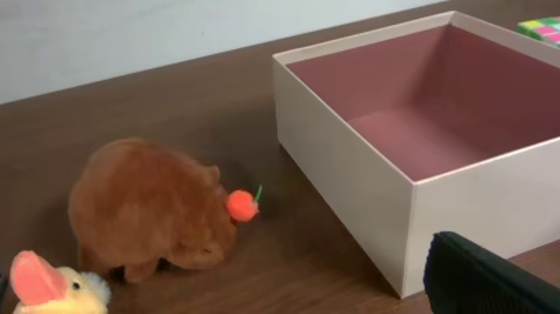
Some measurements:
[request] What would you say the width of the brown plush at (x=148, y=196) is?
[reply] The true width of the brown plush at (x=148, y=196) is 10.6 centimetres.
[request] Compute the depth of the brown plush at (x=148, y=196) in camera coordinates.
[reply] The brown plush at (x=148, y=196) lies at roughly 28.3 centimetres from the camera.
